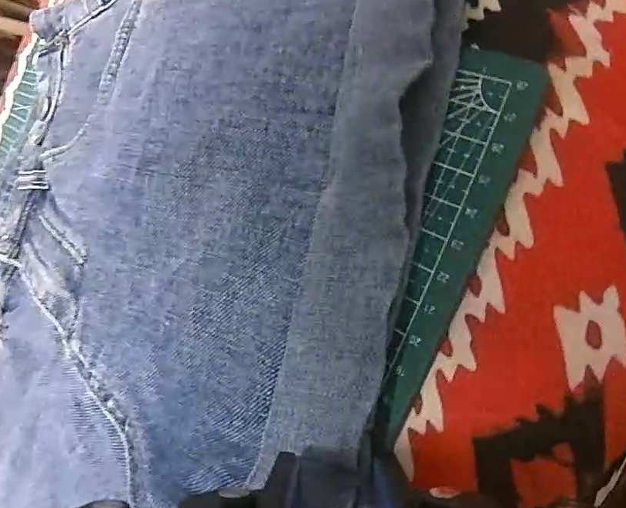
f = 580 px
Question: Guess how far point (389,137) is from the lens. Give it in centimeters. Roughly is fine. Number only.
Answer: 17

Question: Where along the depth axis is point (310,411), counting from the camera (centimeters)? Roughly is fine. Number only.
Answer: 17

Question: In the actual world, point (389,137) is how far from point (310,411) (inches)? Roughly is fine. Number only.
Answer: 3

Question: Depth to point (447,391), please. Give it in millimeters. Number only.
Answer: 151

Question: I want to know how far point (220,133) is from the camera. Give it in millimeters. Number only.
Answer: 220

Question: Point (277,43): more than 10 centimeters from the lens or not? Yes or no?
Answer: yes

